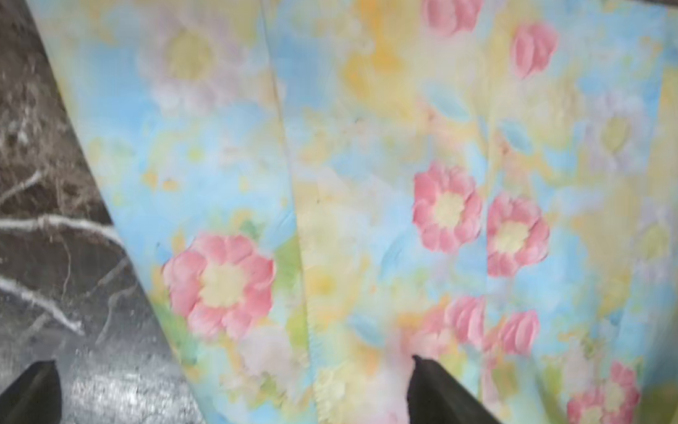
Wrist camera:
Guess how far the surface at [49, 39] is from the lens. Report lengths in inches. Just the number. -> 6
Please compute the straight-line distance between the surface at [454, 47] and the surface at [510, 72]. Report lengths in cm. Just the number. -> 4
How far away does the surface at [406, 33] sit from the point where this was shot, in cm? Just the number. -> 23
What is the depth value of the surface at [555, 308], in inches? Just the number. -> 12
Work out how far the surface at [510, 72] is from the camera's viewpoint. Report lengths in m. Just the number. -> 0.26
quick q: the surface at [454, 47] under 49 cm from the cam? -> Yep
